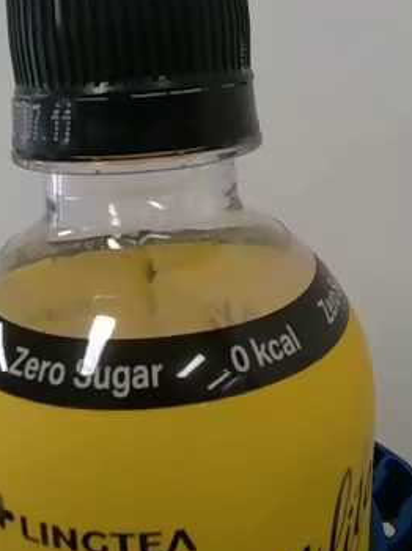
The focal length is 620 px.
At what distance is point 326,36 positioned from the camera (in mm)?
188

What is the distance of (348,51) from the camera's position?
0.613ft

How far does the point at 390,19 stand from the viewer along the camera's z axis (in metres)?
0.181

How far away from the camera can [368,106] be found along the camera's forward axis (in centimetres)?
18.8

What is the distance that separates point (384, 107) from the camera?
18.6 centimetres
